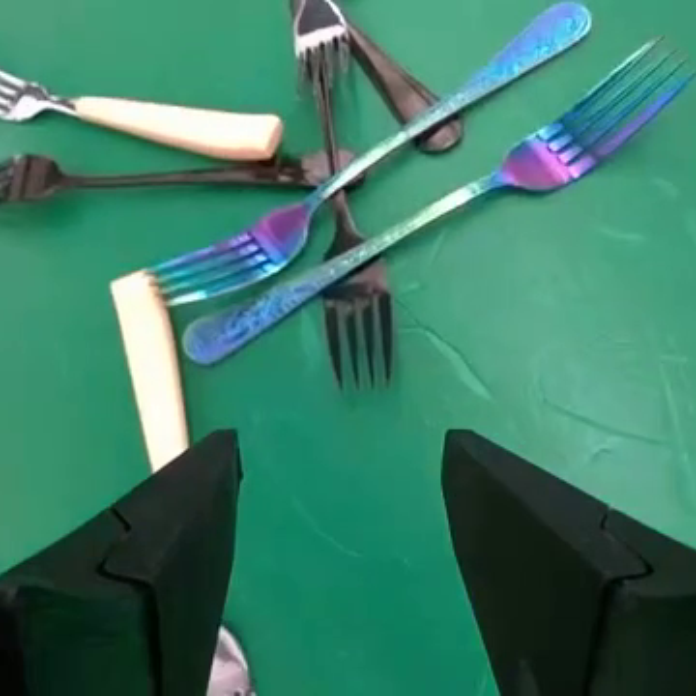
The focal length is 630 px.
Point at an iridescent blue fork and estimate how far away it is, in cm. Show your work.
Position in the image: (555, 155)
Opposite edges: (203, 363), (686, 66)
Apparent size = sqrt((686 - 203)**2 + (363 - 66)**2) = 567 px
Real size ~ 21.4 cm
Distance = focal length * real size / apparent size = 630 * 21.4 / 567 = 23.8 cm
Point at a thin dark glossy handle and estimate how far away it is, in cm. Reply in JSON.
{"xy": [410, 97], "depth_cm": 26.0}
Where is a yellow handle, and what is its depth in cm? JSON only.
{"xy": [217, 134], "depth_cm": 26.8}
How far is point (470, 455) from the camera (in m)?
0.093
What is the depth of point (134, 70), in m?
0.316
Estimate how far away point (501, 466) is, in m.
0.089
